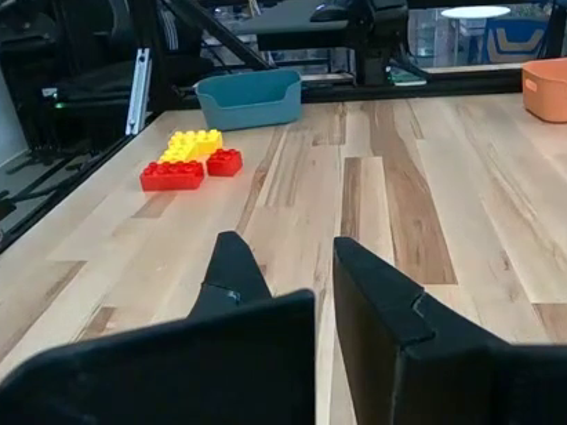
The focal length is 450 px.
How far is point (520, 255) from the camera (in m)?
0.348
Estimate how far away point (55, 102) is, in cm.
83.6
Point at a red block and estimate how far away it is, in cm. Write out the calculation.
Position in the image: (225, 162)
Edge pixels: (207, 162), (242, 162)
Apparent span = 242 - 207 = 35 px
True span ~ 4.0 cm
Depth = focal length * true span / apparent span = 450 * 4.0 / 35 = 51.4 cm
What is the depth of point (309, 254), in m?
0.374
